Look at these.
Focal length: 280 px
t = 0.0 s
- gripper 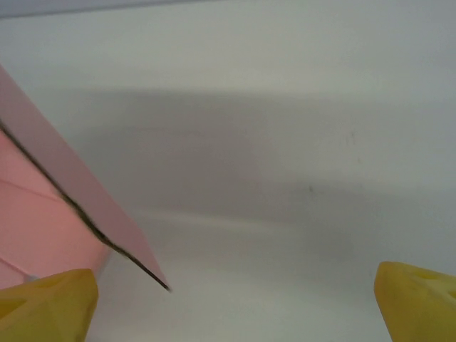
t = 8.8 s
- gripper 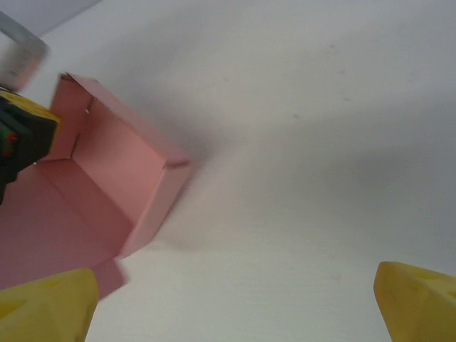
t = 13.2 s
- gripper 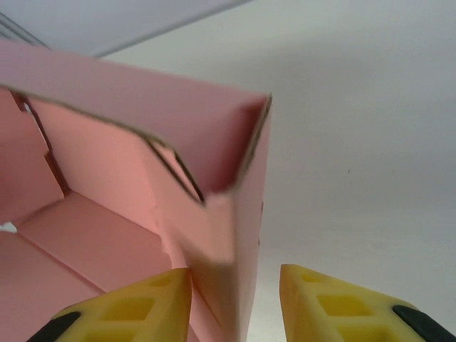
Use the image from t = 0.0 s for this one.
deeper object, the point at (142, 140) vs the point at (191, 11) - The point at (191, 11).
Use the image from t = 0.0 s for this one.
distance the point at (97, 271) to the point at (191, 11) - 16 inches.
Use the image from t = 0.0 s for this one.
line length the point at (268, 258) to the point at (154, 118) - 8 inches.
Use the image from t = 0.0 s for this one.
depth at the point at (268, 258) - 9 inches.
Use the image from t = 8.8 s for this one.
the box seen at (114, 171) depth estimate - 10 inches.
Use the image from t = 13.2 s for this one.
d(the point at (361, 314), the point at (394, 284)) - 6 inches.
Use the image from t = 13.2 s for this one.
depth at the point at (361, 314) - 3 inches.
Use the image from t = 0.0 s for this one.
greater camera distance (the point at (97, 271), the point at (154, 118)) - The point at (154, 118).
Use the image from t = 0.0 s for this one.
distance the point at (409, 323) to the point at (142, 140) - 12 inches.
